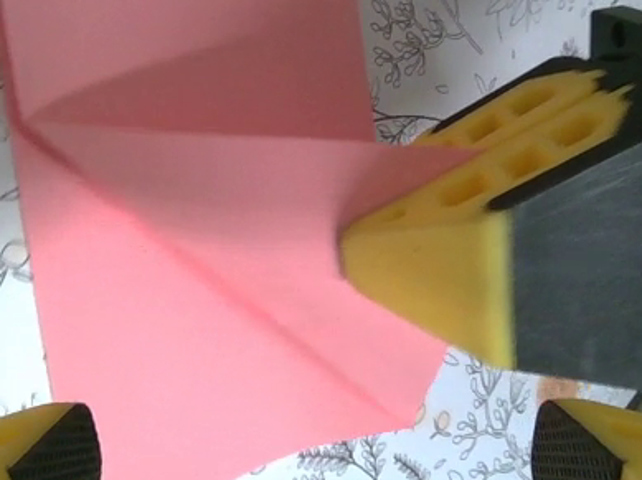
<question>The thin salmon-pink paper sheet near (200, 154) — how far ahead of the fingertips along the approach axis? Use millimetres. A rough figure will do. Just the number.</question>
<answer>67</answer>
<question>Compared with the jaws, is the thin salmon-pink paper sheet near (200, 154) on the left or the right?</question>
<answer>left</answer>
